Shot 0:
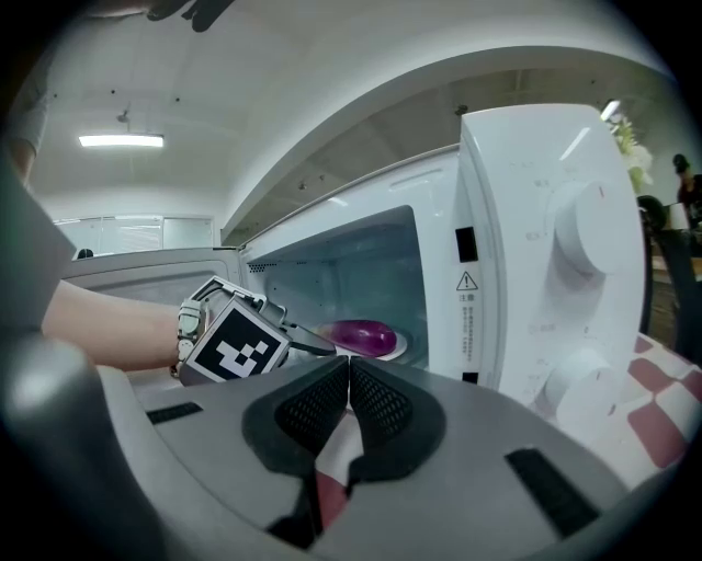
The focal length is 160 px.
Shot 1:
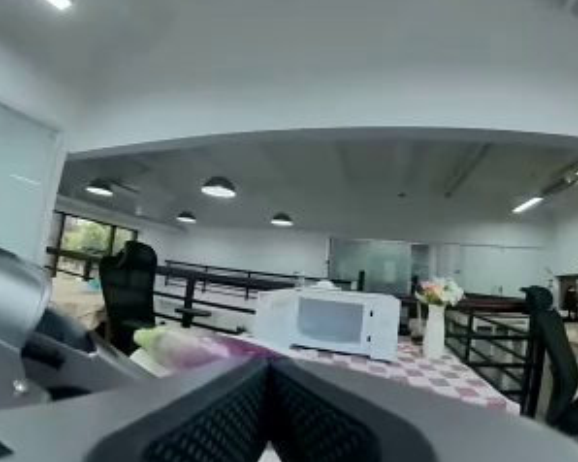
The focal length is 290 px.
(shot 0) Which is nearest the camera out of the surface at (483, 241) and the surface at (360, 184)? surface at (483, 241)
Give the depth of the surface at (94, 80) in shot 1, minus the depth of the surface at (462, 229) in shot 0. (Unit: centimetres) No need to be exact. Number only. 298
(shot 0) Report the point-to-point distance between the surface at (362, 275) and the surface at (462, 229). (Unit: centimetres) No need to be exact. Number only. 35
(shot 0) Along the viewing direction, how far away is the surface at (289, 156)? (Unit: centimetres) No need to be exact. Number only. 133
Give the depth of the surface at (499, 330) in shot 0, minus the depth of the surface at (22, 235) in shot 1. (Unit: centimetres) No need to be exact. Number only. -241
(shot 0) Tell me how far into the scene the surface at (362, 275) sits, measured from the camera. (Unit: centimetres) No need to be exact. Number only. 44
